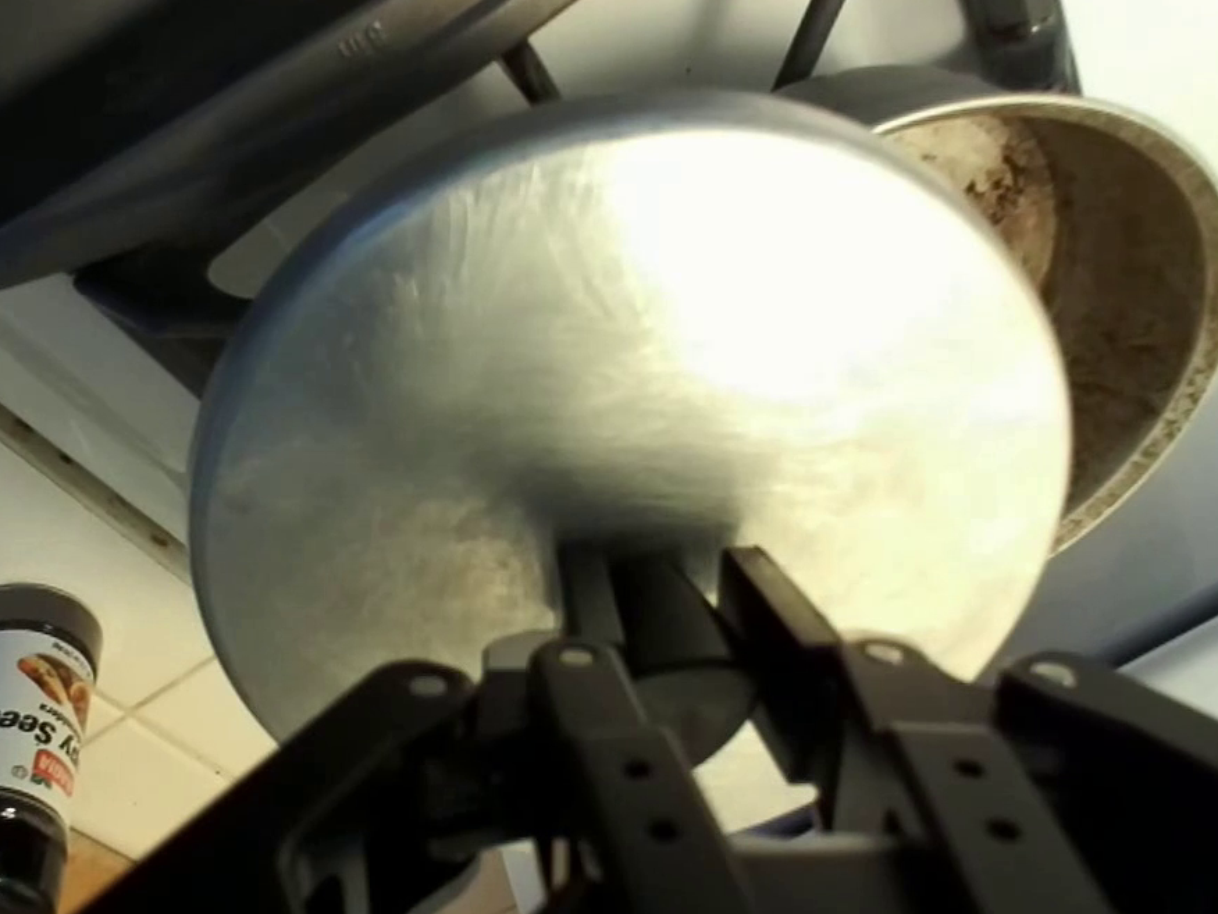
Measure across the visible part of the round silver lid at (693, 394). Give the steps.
Actual size ~ 13.5 cm
Endpoints: (195, 442), (1060, 360)
Apparent size = sqrt((1060 - 195)**2 + (442 - 360)**2) = 869 px
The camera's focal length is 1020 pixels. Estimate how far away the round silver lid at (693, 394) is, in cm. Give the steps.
Depth = focal length * actual size / apparent size = 1020 * 13.5 / 869 = 15.8 cm
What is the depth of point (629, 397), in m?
0.15
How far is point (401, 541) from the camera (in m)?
0.16
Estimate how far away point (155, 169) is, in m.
0.19
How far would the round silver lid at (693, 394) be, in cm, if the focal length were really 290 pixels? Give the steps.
Depth = focal length * actual size / apparent size = 290 * 13.5 / 869 = 4.5 cm
